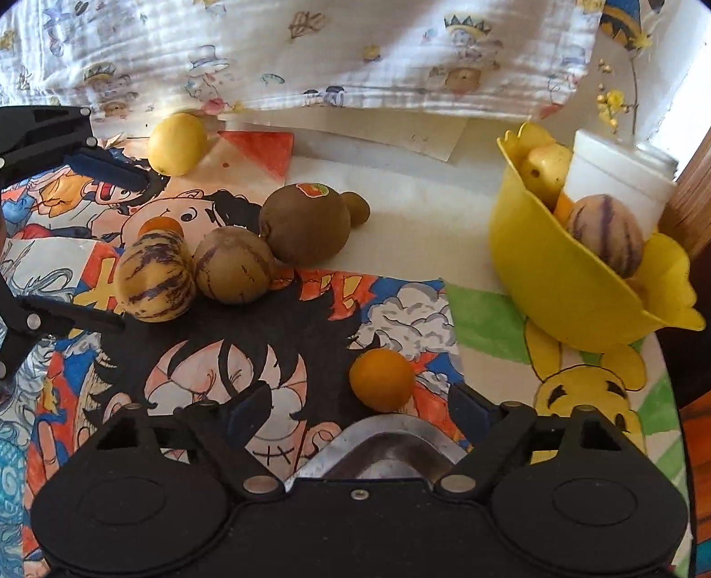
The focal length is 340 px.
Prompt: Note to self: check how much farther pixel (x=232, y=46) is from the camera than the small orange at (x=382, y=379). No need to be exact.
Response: 26 millimeters

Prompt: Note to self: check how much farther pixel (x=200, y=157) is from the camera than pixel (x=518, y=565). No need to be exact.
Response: 232 millimeters

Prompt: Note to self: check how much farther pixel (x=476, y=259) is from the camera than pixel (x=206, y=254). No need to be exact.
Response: 96 millimeters

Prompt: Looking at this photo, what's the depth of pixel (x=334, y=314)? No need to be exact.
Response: 212 millimeters

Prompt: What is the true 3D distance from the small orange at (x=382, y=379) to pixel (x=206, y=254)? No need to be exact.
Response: 118 millimeters

